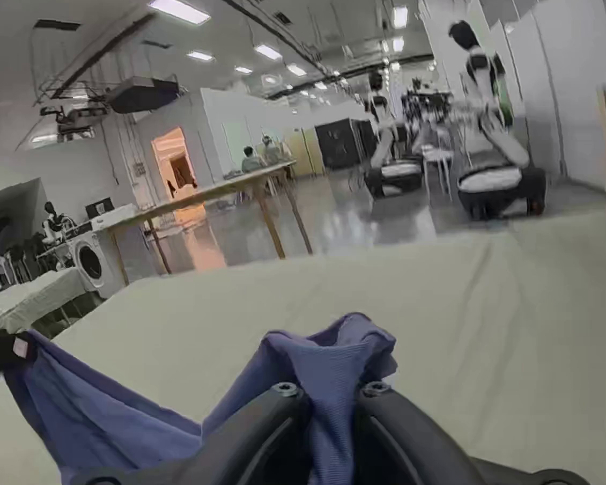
Query: From the camera, how far is the spot at (x=102, y=186)? Use m. Leave out the unit.
Result: 6.82
Query: When you look at this photo, can you tell me which of the two, the spot at (x=421, y=206) or the spot at (x=219, y=345), is positioned farther away from the camera that took it?
Result: spot at (x=421, y=206)
Query: What distance is the spot at (x=541, y=221) from the camera at? Use m. Leave out the unit.
Result: 0.72
